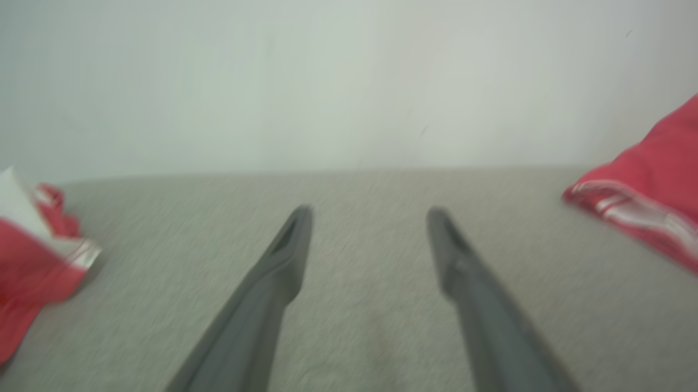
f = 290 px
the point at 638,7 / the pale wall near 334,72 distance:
0.564 metres
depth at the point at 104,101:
0.444 metres
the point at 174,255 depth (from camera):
0.211 metres
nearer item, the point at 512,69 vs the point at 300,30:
The point at 300,30
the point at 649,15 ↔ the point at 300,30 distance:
0.637 metres
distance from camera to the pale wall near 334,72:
0.468 metres
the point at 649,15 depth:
0.484 metres
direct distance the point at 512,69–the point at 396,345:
0.538 metres
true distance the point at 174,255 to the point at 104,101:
0.394 metres
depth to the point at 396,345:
0.152 metres
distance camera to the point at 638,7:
0.475 metres
